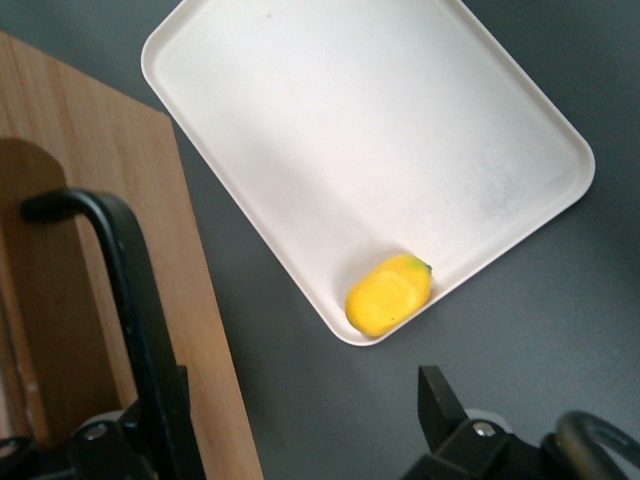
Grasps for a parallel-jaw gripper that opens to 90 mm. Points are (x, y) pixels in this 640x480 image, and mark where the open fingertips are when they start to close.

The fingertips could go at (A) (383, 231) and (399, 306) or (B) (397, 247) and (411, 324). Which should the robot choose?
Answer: B

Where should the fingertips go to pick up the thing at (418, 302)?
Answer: [[364, 260], [415, 322]]

